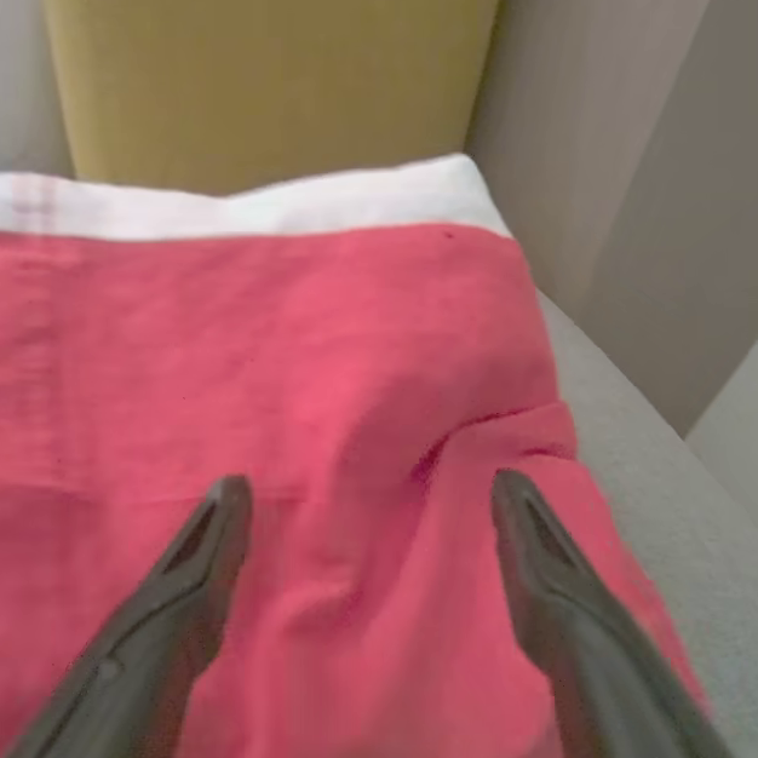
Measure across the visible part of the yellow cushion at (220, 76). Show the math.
Actual span: about 30.2 cm
Endpoints: (57, 76), (480, 76)
Apparent span = 480 - 57 = 423 px
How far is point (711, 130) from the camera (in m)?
0.363
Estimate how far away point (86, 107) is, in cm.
40.3
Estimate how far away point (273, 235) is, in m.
0.141
